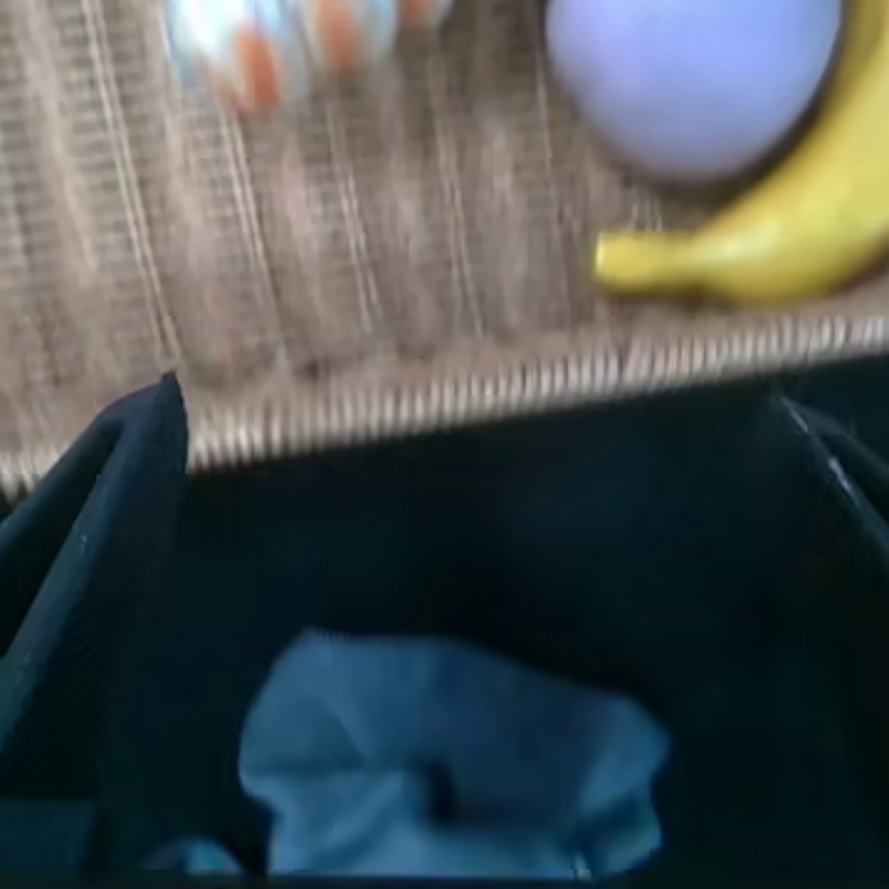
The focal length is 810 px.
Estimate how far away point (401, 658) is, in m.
0.21
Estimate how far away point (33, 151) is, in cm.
21.1
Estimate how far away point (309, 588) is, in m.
0.24
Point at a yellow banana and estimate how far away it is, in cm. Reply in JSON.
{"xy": [821, 218], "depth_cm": 20.1}
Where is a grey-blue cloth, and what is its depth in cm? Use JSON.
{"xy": [438, 764], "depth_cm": 20.2}
